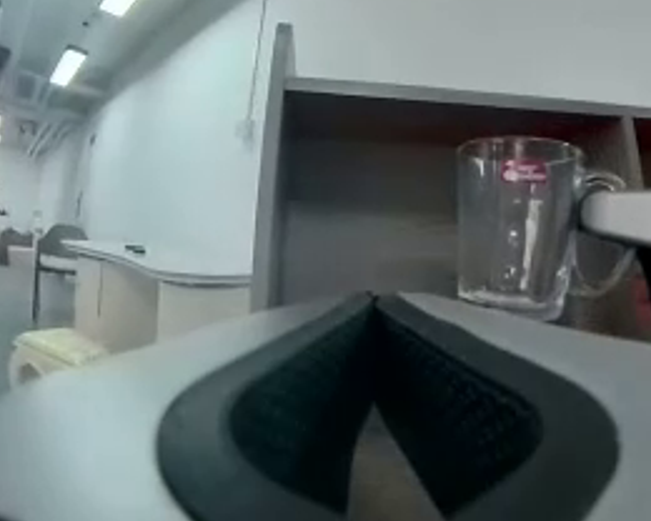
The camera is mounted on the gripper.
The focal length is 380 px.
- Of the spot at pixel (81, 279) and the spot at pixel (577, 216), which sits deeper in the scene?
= spot at pixel (81, 279)
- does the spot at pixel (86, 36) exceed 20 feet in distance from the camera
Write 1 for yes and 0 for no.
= 0
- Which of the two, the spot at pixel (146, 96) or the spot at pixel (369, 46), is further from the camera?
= spot at pixel (146, 96)
